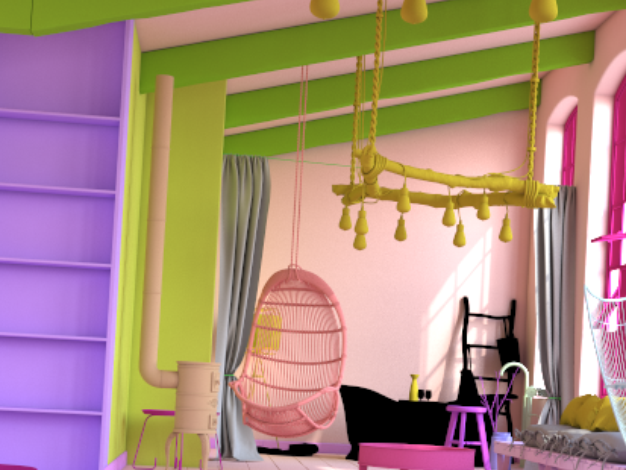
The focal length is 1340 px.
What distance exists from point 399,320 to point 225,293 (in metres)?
2.71

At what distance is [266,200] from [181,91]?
1713 millimetres

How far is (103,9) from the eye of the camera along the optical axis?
8035 mm

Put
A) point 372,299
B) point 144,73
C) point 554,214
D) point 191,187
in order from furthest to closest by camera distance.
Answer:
1. point 372,299
2. point 554,214
3. point 191,187
4. point 144,73

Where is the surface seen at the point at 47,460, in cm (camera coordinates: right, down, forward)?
(-171, 146, 875)

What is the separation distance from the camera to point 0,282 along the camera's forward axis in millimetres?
8847

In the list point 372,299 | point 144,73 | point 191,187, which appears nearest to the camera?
point 144,73

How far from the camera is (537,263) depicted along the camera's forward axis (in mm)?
12525

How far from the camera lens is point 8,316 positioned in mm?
8824

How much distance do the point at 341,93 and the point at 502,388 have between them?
13.0 ft

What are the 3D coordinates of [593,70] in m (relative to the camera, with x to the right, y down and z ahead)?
(2.59, -1.52, 12.43)

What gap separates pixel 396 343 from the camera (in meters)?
14.2

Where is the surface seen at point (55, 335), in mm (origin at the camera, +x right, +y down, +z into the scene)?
(-1624, 643, 8606)

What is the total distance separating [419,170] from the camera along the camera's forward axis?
9.51m

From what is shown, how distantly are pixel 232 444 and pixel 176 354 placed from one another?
143 centimetres

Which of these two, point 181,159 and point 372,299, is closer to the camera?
point 181,159

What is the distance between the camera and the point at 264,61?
10.1 m

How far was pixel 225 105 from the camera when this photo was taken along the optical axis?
36.3ft

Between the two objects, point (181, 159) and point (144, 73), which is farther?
point (181, 159)

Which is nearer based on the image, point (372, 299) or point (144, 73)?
point (144, 73)

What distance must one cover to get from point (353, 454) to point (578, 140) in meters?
3.71

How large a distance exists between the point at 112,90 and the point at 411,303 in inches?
236

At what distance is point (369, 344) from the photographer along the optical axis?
14.2 meters
